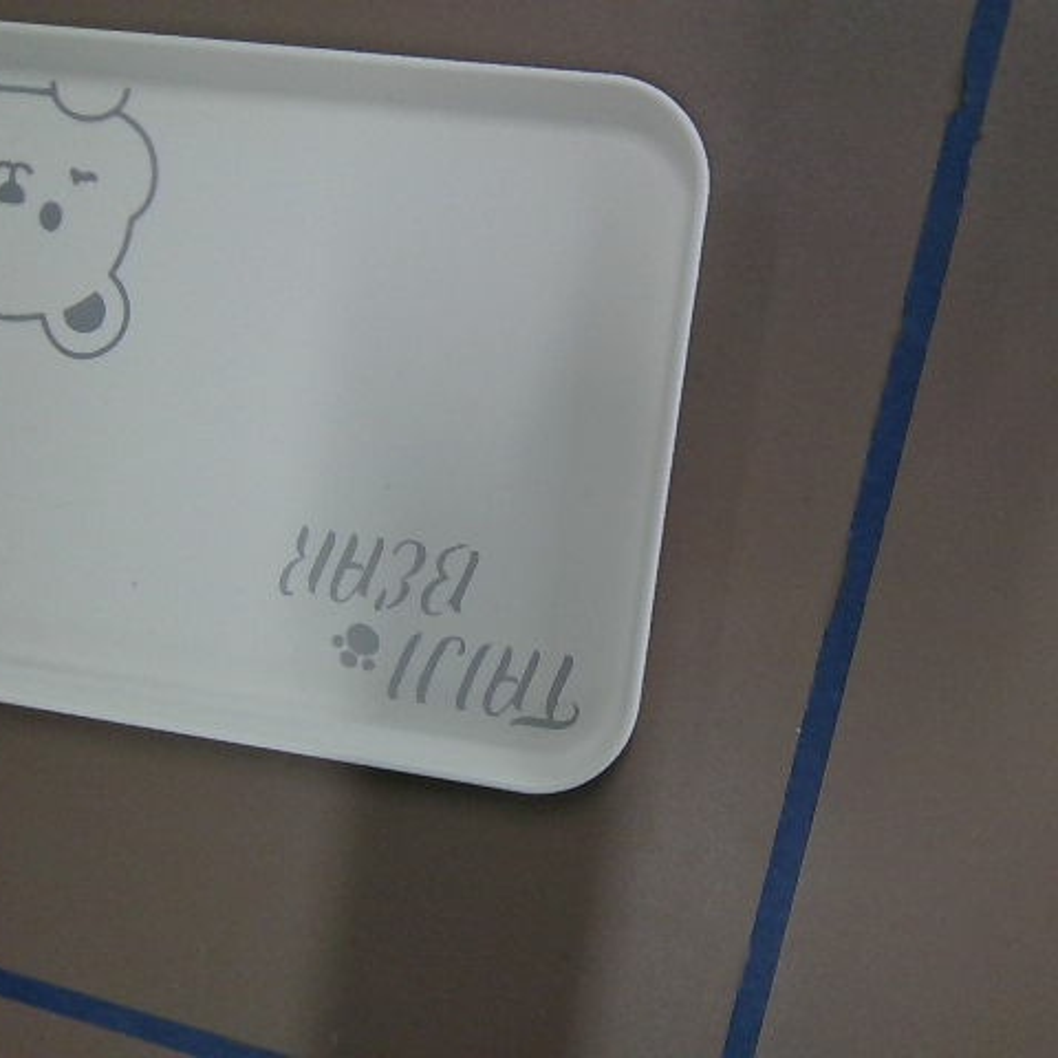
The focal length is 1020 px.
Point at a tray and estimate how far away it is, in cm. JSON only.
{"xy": [289, 342], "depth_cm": 33.3}
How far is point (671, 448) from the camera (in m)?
0.32
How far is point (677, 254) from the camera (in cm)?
31.6
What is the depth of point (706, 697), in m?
0.32
